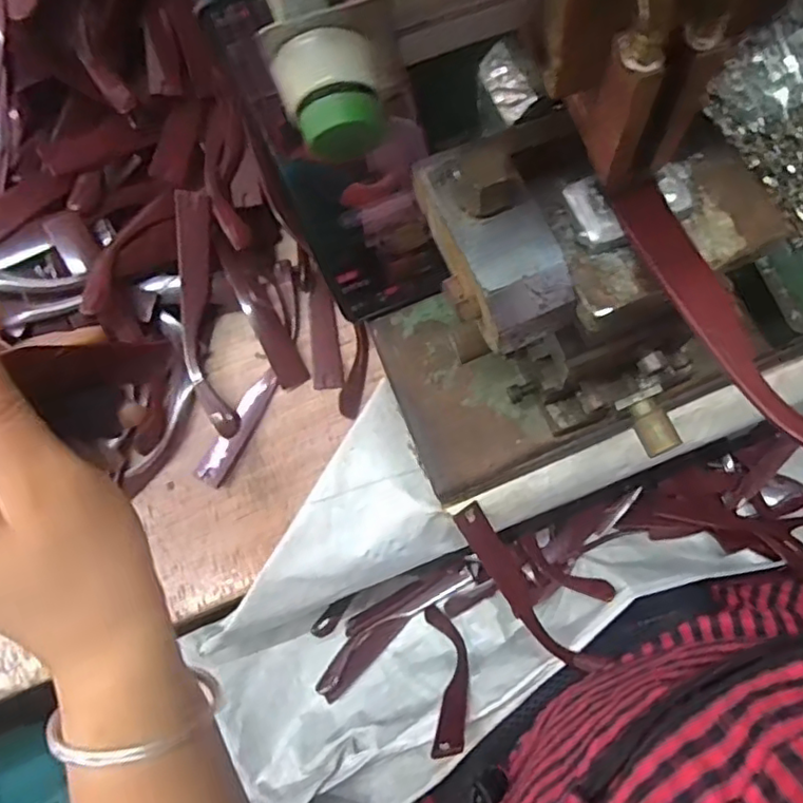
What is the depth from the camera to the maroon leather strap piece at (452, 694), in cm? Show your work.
Opposite edges: (435, 605), (442, 758)
Physical size across the view: about 10.8 cm
Apparent size = sqrt((442 - 435)^2 + (758 - 605)^2) = 153 px
Focal length: about 640 px
Depth = focal length * physical size / apparent size = 640 * 10.8 / 153 = 45.2 cm
